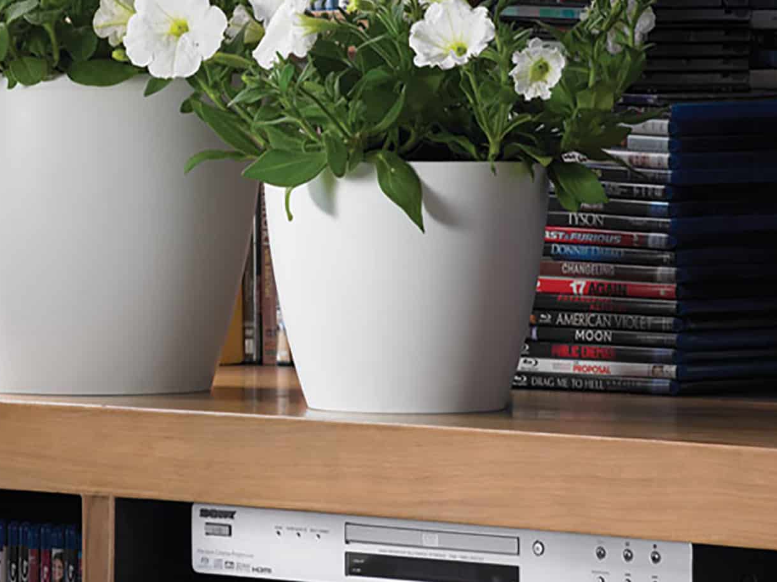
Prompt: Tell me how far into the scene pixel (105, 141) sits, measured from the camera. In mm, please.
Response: 1800 millimetres

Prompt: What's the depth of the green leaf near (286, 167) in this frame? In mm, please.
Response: 1719 millimetres

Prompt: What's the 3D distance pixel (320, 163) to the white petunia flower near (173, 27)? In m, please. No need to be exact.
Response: 0.13 metres

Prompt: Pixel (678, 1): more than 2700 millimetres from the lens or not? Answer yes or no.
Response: no

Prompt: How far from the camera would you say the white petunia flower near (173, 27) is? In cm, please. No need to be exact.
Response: 172 centimetres

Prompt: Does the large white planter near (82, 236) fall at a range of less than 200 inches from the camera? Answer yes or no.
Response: yes

